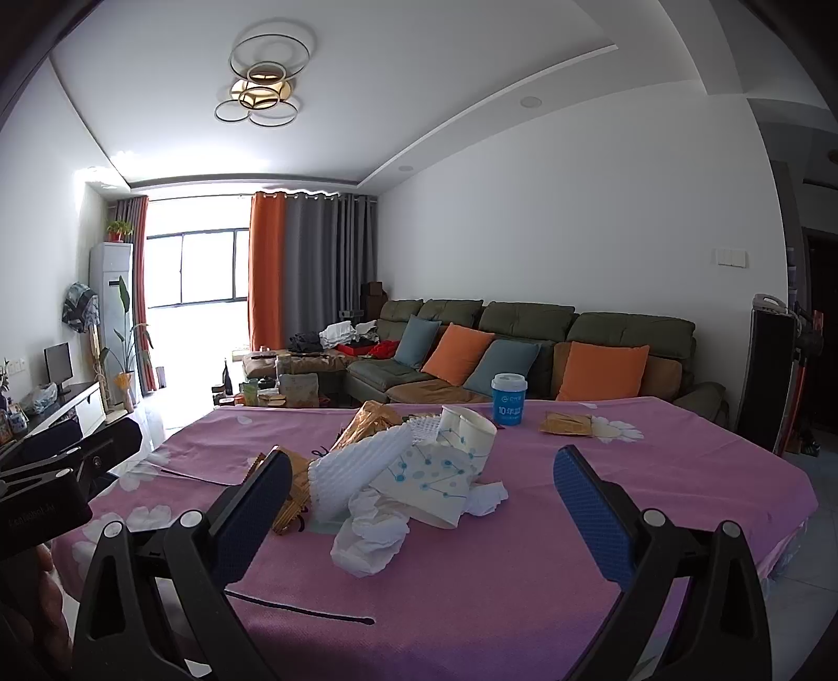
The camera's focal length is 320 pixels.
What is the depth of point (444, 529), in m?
0.259
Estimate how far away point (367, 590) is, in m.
0.185
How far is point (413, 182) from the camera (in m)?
3.241
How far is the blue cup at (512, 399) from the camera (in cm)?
51.4
